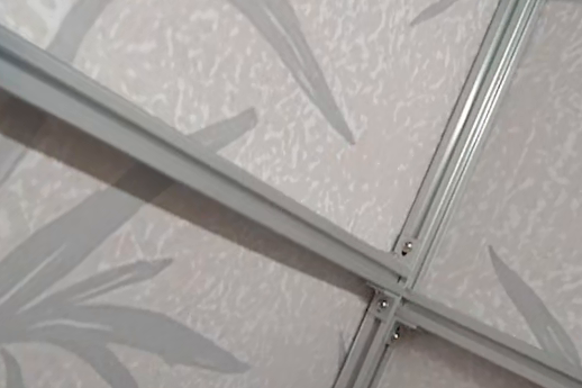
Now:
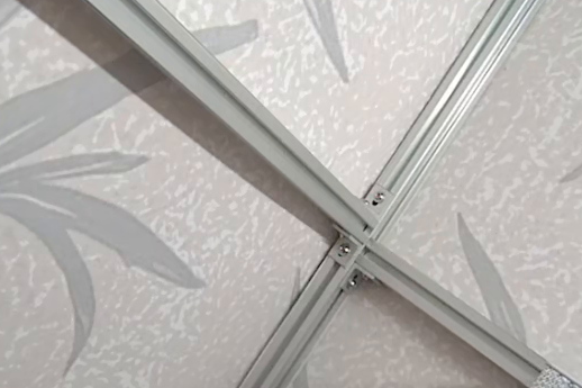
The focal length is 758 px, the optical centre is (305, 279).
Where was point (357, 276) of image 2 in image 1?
[400, 328]
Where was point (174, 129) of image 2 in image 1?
[193, 227]
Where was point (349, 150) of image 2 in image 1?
[369, 208]
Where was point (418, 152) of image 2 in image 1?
[438, 194]
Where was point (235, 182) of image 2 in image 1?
[261, 263]
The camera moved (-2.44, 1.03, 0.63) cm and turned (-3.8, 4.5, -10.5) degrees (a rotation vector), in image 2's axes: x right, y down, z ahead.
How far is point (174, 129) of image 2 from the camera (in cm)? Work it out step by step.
Match in image 1: (193, 227)
Lens distortion: small, but non-square pixels can throw off triangulation
Depth ≈ 59.9 cm
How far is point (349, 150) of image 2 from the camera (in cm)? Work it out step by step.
Match in image 1: (369, 208)
Lens distortion: small, but non-square pixels can throw off triangulation
Depth ≈ 76.9 cm
